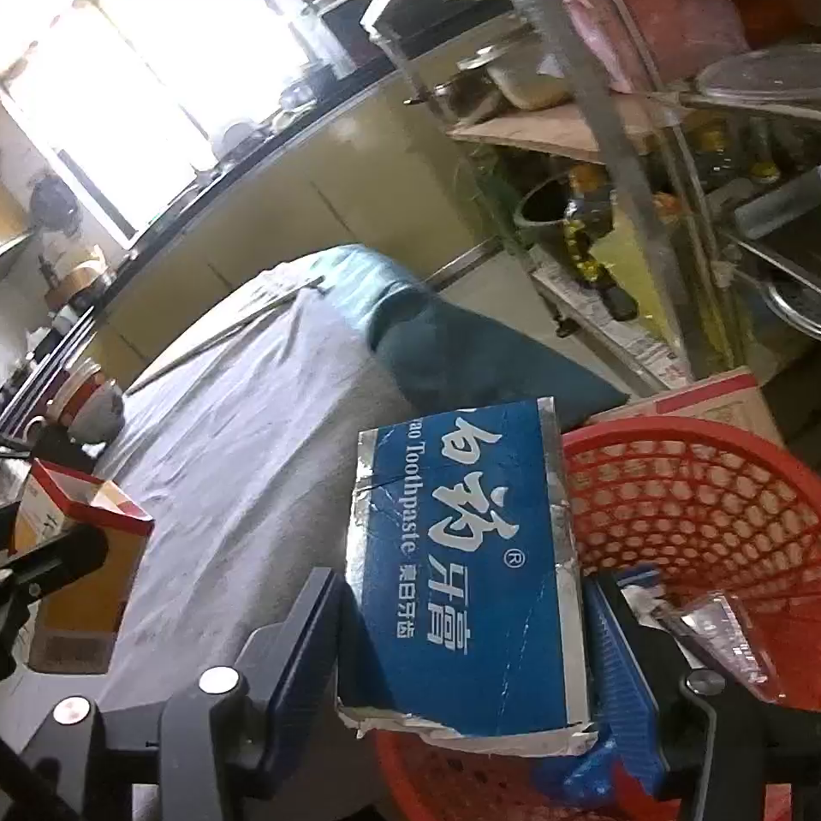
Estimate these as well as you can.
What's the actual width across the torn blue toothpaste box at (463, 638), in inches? I'd estimate 2.0 inches.
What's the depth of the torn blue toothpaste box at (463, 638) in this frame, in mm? 106 millimeters or so.
